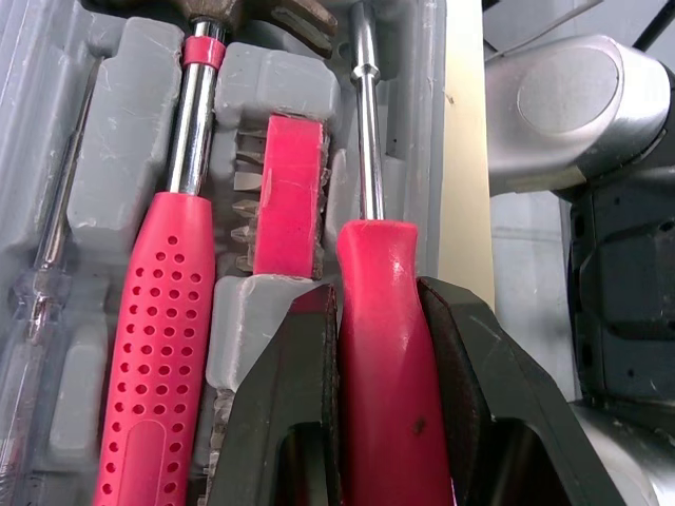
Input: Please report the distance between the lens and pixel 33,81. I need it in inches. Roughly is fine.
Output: 4 inches.
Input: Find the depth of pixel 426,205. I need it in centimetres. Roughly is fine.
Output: 12 centimetres.
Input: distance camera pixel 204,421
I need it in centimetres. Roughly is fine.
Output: 10 centimetres.
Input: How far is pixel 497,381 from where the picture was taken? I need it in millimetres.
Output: 63 millimetres.
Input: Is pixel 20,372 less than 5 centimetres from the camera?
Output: No.
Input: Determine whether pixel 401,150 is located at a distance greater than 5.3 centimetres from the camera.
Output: Yes.
